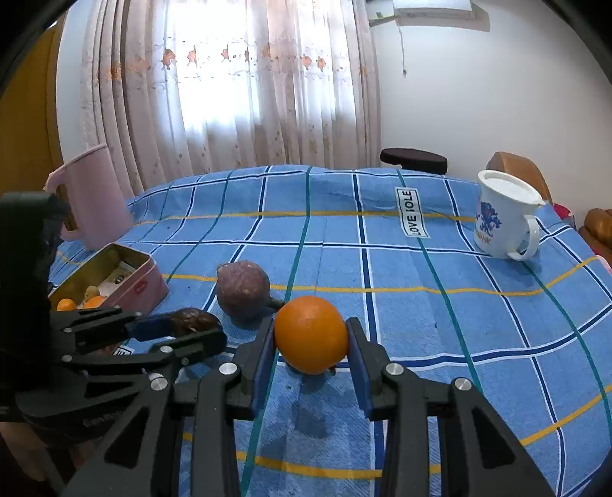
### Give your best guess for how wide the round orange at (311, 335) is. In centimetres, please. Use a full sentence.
The real-world width of the round orange at (311, 335) is close to 3.4cm.

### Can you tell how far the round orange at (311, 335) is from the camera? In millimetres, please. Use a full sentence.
The round orange at (311, 335) appears at a camera distance of 100mm.

